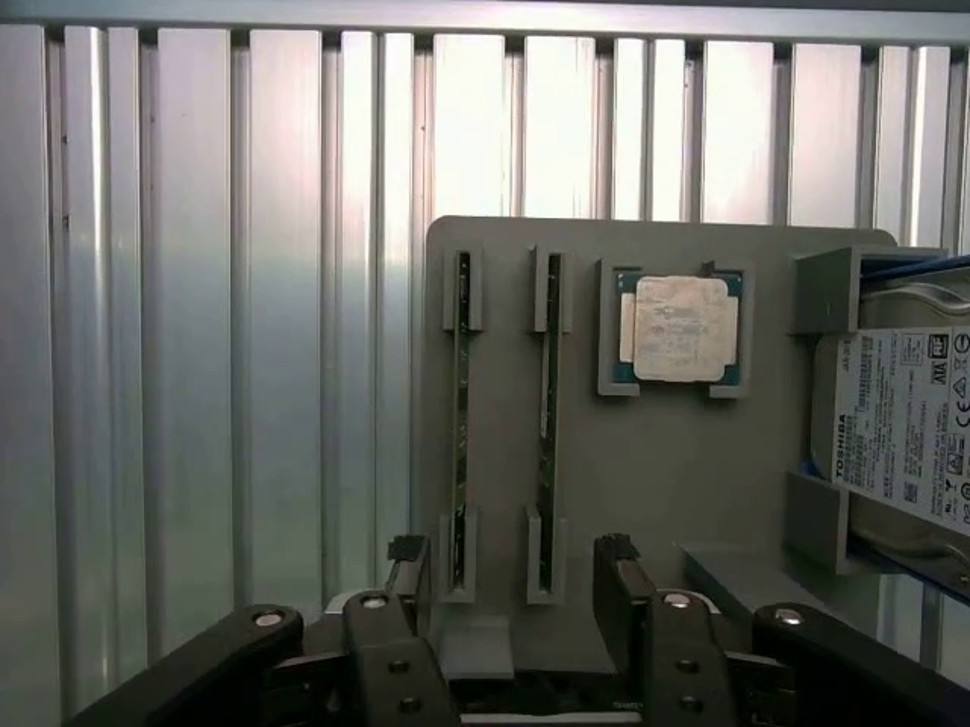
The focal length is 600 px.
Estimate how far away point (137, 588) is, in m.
0.27
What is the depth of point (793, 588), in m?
0.22
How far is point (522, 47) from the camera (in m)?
0.26
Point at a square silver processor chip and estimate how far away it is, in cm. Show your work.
Pixel: (685, 317)
Edges: (685, 277), (685, 380)
Apparent span = 380 - 277 = 103 px
True span ≈ 4.2 cm
Distance = focal length * true span / apparent span = 600 * 4.2 / 103 = 24.5 cm
